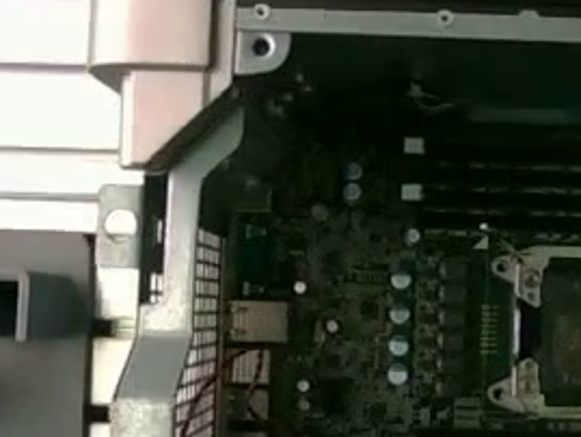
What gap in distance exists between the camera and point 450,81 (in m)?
0.31

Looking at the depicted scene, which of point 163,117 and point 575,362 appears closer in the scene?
point 163,117

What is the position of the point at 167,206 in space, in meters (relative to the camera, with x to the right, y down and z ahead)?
(-0.034, -0.003, 0.255)

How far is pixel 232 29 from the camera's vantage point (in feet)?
0.80

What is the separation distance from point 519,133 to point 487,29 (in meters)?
0.15

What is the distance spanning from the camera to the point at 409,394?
0.37 metres

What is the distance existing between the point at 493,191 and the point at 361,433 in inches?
4.78

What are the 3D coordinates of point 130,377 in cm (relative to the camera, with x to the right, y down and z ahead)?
(-4.3, 4.3, 23.9)

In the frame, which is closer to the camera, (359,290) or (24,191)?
(359,290)

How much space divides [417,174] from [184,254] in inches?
6.03

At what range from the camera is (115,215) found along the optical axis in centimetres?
25.6

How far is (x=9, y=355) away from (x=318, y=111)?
0.597 feet

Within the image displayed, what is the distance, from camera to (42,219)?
1.384 feet

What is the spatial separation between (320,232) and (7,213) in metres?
0.15

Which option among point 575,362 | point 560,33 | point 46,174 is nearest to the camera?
point 560,33

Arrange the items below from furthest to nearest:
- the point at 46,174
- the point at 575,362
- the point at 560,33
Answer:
the point at 46,174 → the point at 575,362 → the point at 560,33

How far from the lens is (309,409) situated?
37.3 cm

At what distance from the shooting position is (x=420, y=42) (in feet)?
0.81

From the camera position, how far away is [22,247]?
0.42m

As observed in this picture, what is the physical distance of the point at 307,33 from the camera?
0.24 m

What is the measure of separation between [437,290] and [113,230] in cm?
16.5

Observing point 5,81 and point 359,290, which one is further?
point 5,81

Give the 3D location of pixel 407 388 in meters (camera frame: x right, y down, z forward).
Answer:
(0.051, 0.074, 0.370)
